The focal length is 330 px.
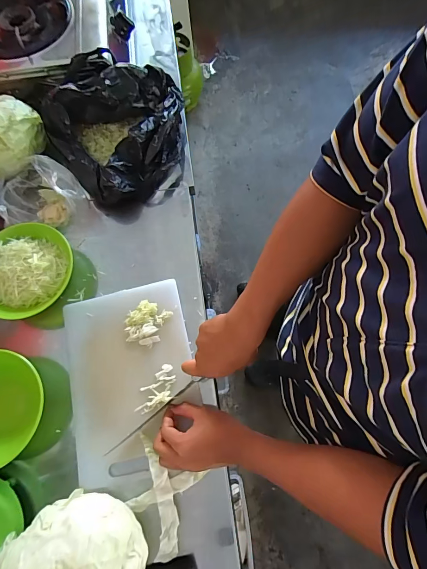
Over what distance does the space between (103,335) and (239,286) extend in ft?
2.782

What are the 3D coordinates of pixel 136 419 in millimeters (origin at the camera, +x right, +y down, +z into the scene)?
(-122, 214, 527)

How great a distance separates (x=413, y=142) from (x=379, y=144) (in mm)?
63

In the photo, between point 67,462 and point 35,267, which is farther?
point 67,462

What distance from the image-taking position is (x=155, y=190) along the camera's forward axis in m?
0.660

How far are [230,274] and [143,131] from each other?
0.859 metres

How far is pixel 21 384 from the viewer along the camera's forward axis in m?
0.570

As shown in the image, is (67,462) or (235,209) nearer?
(67,462)

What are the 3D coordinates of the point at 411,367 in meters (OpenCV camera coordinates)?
(0.144, 0.060, 0.232)

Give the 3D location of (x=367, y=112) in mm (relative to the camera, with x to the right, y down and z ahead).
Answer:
(152, -170, 313)

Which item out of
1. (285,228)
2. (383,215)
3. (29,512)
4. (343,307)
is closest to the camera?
(383,215)

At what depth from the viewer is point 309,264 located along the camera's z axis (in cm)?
40.2

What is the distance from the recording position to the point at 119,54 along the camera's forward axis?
71.5cm

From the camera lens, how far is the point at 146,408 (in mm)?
534

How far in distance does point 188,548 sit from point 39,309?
1.454 ft

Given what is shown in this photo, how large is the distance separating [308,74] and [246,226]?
3.117 ft

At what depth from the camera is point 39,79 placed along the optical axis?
0.658m

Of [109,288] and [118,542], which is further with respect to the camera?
[109,288]

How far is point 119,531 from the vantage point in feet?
1.417

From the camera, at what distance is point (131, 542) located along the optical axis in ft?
1.418

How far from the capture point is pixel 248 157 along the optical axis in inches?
61.67

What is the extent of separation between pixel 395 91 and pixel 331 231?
0.152 metres

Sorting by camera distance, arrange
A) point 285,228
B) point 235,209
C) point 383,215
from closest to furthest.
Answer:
point 383,215 → point 285,228 → point 235,209
